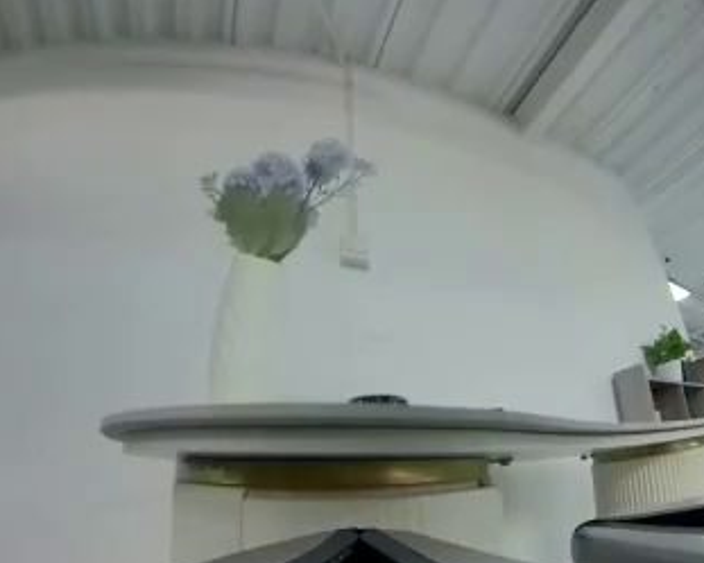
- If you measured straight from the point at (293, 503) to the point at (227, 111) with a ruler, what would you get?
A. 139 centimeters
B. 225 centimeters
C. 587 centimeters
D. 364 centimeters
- A. 139 centimeters
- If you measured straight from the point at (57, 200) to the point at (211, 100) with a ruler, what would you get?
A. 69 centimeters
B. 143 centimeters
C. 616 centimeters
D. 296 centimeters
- A. 69 centimeters
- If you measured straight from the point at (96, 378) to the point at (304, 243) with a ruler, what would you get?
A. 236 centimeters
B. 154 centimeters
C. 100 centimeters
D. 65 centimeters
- D. 65 centimeters
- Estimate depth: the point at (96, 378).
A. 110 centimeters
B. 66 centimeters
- B. 66 centimeters
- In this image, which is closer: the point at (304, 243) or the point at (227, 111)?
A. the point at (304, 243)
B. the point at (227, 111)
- A. the point at (304, 243)
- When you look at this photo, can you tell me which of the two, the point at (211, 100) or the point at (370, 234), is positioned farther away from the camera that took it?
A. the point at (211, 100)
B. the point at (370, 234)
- A. the point at (211, 100)
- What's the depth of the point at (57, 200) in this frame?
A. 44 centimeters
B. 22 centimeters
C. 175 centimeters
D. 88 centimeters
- D. 88 centimeters
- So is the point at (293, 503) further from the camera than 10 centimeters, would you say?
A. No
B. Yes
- B. Yes
